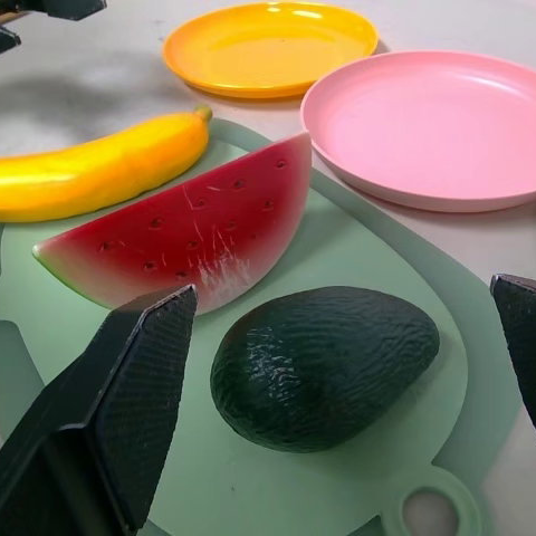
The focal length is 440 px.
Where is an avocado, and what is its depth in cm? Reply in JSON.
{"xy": [321, 362], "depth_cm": 13.6}
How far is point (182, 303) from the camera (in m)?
0.094
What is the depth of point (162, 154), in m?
0.259
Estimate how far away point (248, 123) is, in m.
0.315
